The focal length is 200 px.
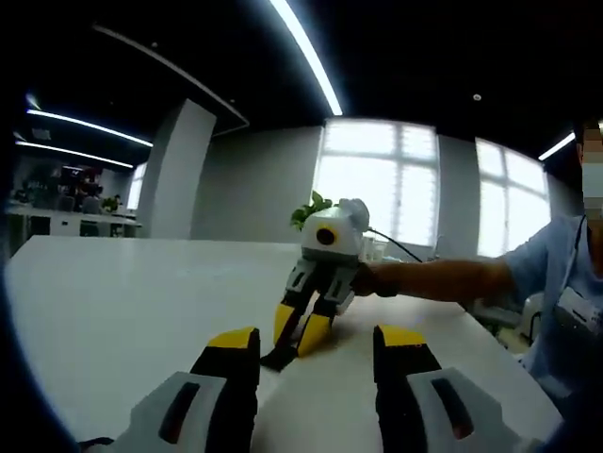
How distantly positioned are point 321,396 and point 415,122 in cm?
294.5

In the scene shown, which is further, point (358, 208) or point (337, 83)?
point (337, 83)

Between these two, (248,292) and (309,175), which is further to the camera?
(309,175)

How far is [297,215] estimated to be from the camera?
115.9 cm

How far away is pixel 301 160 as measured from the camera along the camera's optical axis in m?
2.682

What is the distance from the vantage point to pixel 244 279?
1.420 ft

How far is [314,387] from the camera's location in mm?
134

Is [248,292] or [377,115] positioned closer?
[248,292]

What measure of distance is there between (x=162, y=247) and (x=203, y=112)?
2.998 metres

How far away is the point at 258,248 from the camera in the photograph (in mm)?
1065

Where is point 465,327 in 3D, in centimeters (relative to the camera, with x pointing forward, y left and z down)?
(25.1, -28.4, 16.5)

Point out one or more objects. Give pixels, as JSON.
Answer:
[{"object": "green plant", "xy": [311, 208]}, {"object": "table", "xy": [113, 311]}]

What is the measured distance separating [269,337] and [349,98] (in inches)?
110.85

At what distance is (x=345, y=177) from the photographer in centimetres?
247.4

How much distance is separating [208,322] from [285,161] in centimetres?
284.6

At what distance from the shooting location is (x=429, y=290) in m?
0.285

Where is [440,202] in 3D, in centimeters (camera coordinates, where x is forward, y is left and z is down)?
(195.7, -153.2, -40.4)

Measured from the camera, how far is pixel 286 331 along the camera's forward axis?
0.206 meters
